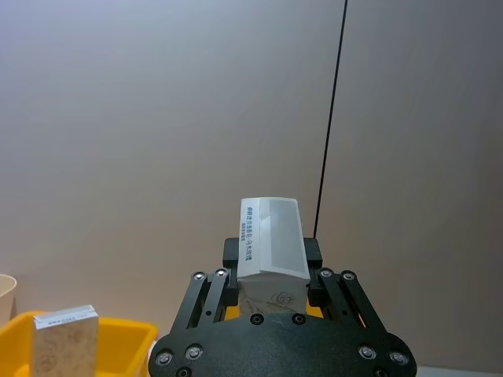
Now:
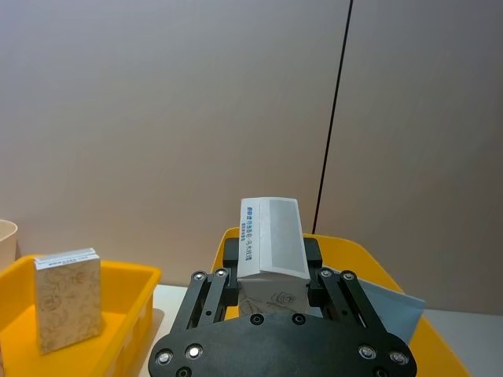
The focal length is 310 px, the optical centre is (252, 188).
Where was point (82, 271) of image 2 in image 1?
[80, 329]
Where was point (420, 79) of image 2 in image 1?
[402, 143]
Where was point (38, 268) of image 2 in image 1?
[37, 327]
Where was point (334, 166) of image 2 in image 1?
[326, 223]
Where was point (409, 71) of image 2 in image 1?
[391, 136]
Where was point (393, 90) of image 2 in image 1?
[378, 152]
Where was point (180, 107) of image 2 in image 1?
[181, 168]
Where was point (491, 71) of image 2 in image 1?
[464, 135]
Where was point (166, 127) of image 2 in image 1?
[167, 186]
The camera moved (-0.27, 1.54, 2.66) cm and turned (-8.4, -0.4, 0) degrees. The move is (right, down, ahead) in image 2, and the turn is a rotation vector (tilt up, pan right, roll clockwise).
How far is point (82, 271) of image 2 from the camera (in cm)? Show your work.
Match in image 1: (80, 329)
Lens distortion: small
With the camera's turn undone = (80, 329) rotated by (8.4, 0.4, 0) degrees = (92, 277)
Disparity in x = 92 − 82 = 10 px
Pixels from centre = 92 − 252 = -160 px
Depth = (focal length × move right − pixels from centre × move ahead) ÷ disparity = (310 × (-0.27) − (-160) × 2.66) ÷ 10 = (-83.7 − (-425.6)) ÷ 10 = 341.9 ÷ 10 = 34.2 cm
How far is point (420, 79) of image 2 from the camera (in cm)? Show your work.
Match in image 1: (402, 143)
Lens distortion: small
With the camera's turn undone = (402, 143) rotated by (8.4, 0.4, 0) degrees = (410, 95)
Disparity in y = 95 − 79 = 16 px
Pixels from centre = 95 − 188 = -93 px
Depth = (focal length × move down − pixels from centre × move ahead) ÷ disparity = (310 × 1.54 − (-93) × 2.66) ÷ 16 = (477.4 − (-247.38)) ÷ 16 = 724.78 ÷ 16 = 45.3 cm
